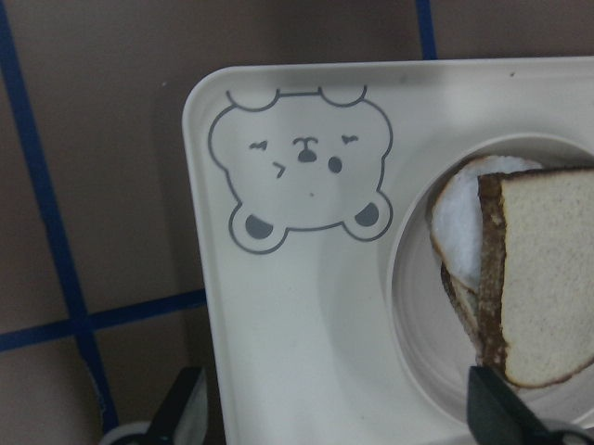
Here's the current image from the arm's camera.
(1) Measured only along the gripper's pointing direction, how far away from the fingertips is the plate at (436, 349)? I need it in inches.
Solution: 4.4
(2) Align with the bread at (535, 317): left or right?
Solution: right
(3) Please estimate how far the bread at (535, 317) lies ahead of the gripper tips along its pointing axis. I need it in inches.
Solution: 3.4
